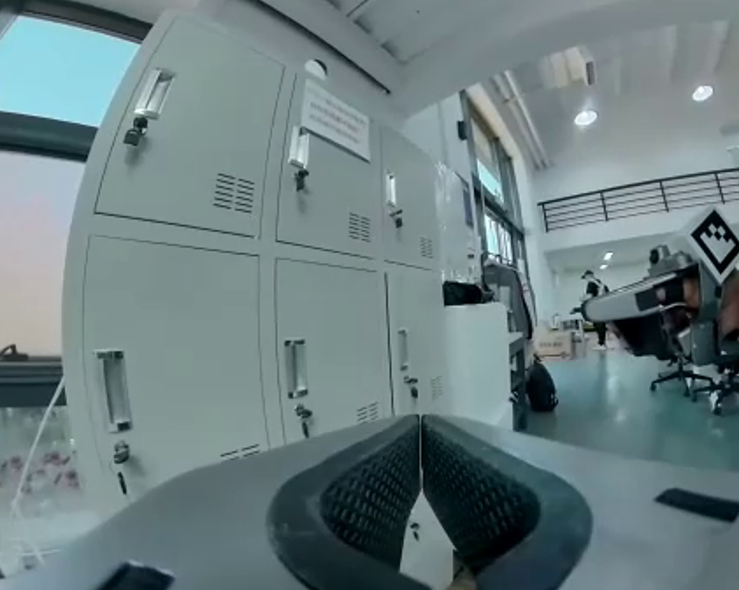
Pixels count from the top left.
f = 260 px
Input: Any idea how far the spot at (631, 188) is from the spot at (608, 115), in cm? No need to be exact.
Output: 192
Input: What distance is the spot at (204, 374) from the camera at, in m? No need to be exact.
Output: 0.38
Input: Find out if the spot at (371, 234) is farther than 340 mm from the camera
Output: yep
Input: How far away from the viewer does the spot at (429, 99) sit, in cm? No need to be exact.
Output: 157
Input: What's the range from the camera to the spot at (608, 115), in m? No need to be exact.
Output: 3.85
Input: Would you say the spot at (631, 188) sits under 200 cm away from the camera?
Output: nope
